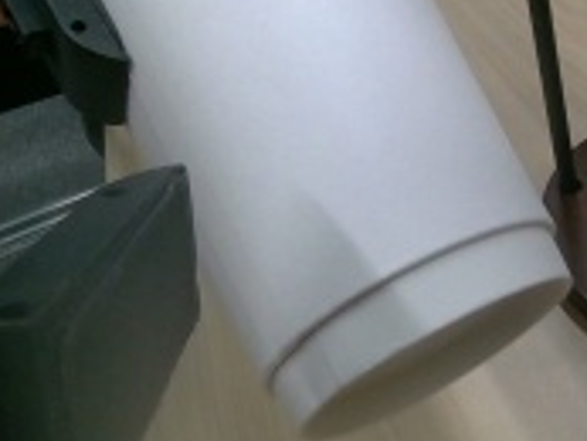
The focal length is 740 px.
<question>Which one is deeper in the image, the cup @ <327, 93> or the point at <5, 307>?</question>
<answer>The cup @ <327, 93></answer>
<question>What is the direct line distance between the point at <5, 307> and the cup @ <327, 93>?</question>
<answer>7.0 cm</answer>
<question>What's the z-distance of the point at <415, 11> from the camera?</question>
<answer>13.7 cm</answer>
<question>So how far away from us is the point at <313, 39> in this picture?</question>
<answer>12.9 cm</answer>
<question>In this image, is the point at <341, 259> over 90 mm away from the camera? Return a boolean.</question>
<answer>True</answer>
